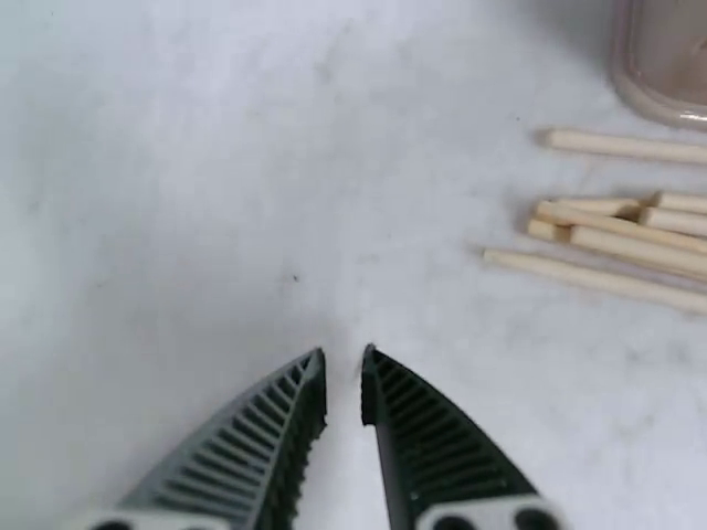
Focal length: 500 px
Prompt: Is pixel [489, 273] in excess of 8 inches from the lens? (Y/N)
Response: N

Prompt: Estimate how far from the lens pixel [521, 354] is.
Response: 5.4 inches

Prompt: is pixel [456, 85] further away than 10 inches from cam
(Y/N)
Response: N

